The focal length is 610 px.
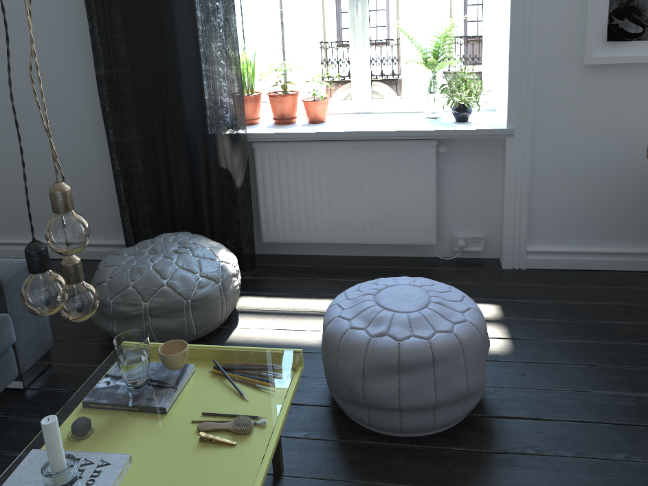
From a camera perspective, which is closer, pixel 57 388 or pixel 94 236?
pixel 57 388

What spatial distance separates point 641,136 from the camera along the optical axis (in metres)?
2.92

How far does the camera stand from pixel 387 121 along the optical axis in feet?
10.9

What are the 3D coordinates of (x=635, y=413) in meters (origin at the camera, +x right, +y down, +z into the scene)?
(1.08, 0.58, 2.16)

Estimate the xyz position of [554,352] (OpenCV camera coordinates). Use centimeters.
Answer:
(94, 44, 253)

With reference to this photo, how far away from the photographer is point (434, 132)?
3049 mm

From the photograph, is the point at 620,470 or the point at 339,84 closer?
the point at 620,470

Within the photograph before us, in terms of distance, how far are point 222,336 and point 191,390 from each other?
29.8ft

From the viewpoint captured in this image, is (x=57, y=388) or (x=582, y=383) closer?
(x=582, y=383)

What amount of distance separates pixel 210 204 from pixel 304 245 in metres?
0.62

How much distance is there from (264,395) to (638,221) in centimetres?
883

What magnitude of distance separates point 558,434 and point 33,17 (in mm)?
3214

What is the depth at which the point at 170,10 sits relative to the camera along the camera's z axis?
2.94m

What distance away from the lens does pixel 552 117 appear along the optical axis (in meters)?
2.96

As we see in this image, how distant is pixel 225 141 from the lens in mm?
3157

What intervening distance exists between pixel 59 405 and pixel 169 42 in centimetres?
175

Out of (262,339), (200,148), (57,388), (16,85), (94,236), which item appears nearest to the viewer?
(57,388)

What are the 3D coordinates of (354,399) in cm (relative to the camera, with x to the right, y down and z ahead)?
(10, 52, 209)

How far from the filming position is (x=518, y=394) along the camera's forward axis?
2.30 m

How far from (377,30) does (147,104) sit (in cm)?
136

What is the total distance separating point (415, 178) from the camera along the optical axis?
10.6 feet

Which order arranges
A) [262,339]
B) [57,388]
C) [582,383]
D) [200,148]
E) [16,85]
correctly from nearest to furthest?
1. [582,383]
2. [57,388]
3. [262,339]
4. [200,148]
5. [16,85]

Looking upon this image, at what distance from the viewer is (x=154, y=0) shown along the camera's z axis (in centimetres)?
292
